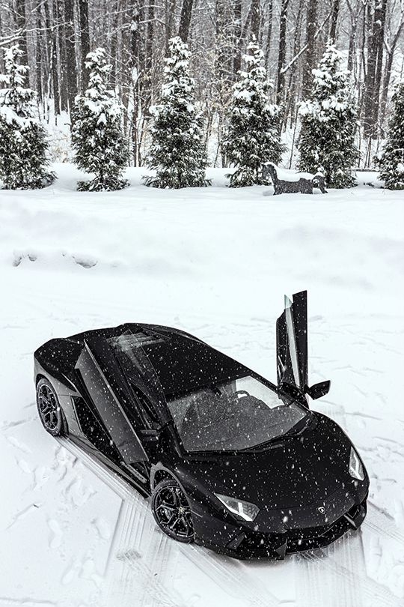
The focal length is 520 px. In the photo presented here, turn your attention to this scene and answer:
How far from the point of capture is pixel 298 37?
33281 mm

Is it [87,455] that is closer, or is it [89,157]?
[87,455]

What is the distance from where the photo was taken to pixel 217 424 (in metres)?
3.97

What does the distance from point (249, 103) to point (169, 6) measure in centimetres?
1338

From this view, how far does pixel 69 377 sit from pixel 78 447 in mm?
660

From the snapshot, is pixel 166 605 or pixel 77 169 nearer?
pixel 166 605

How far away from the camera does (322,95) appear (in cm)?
1584

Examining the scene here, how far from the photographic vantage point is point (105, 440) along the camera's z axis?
4332 millimetres

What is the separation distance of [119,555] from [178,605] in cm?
60

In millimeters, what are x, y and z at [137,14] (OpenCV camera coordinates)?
(-2687, -11975, 21438)

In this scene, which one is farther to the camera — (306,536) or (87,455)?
(87,455)

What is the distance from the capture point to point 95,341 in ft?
15.6

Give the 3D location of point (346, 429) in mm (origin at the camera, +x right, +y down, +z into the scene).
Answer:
(1509, 1314, 5383)

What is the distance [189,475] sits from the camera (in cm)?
362

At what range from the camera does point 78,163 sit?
15.5 meters

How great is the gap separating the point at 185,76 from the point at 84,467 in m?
13.3

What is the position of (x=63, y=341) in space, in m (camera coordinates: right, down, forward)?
(-1.49, 0.41, 5.57)

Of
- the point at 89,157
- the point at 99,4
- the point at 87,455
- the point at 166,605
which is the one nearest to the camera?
the point at 166,605

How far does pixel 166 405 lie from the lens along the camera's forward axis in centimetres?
404

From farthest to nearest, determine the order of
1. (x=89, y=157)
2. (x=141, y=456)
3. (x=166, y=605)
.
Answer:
(x=89, y=157) > (x=141, y=456) > (x=166, y=605)

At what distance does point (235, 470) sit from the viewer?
362 centimetres

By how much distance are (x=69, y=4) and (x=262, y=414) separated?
2346cm

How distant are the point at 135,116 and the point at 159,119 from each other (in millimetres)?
5952
